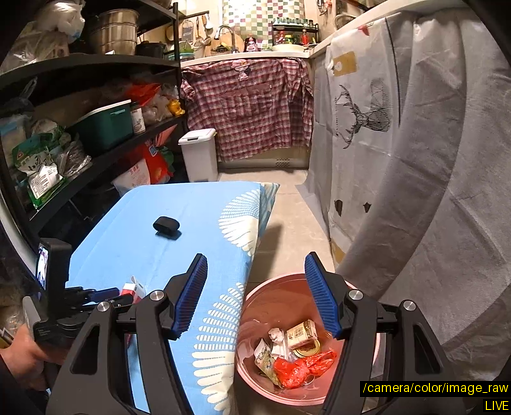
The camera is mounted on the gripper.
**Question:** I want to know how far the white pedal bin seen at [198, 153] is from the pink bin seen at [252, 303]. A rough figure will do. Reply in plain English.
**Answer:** I'd say 95 centimetres.

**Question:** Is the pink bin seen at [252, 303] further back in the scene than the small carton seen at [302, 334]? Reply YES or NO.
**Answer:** NO

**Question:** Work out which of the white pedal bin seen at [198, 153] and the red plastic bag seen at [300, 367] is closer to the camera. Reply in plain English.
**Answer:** It looks like the red plastic bag is nearer.

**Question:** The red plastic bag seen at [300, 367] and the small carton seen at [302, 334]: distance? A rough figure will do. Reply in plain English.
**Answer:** approx 9 centimetres

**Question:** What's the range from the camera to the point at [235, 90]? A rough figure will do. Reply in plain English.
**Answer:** Roughly 103 centimetres from the viewpoint.

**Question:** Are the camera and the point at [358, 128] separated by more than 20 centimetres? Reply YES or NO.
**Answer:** YES

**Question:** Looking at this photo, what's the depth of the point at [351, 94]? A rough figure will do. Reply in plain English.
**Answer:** Approximately 39 centimetres.

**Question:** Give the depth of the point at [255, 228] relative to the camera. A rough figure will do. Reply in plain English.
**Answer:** That's 43 centimetres.

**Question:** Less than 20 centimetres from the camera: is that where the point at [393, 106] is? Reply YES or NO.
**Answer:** NO

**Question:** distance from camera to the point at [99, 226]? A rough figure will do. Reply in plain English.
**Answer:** Roughly 44 centimetres.

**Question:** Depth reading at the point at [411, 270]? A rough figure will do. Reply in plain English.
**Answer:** Roughly 26 centimetres from the viewpoint.

